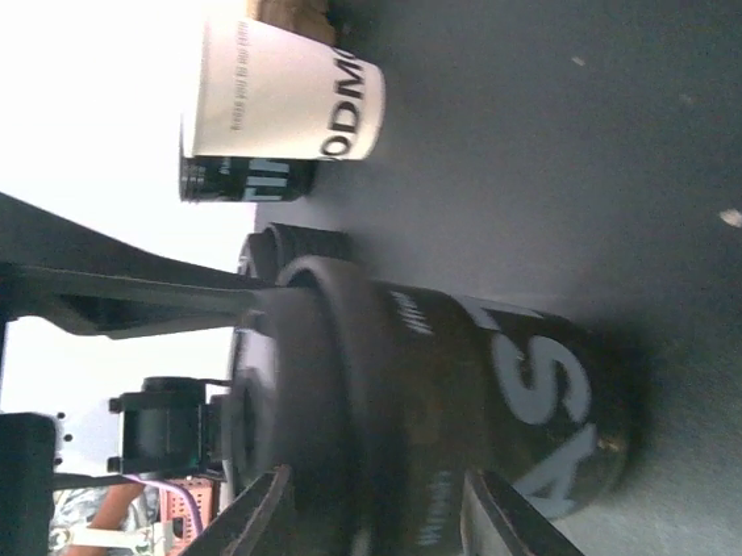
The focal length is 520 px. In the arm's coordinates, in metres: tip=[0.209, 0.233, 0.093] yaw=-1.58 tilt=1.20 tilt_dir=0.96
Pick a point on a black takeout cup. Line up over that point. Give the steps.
Black takeout cup: at (528, 396)
Going straight down, the gripper lands at: (419, 491)
Offset right in the image ≈ -0.012 m, ignoring height (the point only appears right of the landing spot because of the viewpoint)
Offset up in the image ≈ 0.016 m
Image right, in the arm's axes = (cos(yaw), sin(yaw)) = (cos(-1.58), sin(-1.58)) = (-0.009, -1.000)
Image up, in the arm's axes = (-sin(yaw), cos(yaw)) = (1.000, -0.009)
Move = offset right × image right + offset up × image up = -0.012 × (-0.009, -1.000) + 0.016 × (1.000, -0.009) = (0.016, 0.012) m
Target = tip + move = (0.209, 0.233) + (0.016, 0.012) = (0.225, 0.245) m
Length of the move = √(0.016² + 0.012²) = 0.02000 m
Lined up before moving (within 0.02 m)? 0.02000 ≥ 0.02, so no
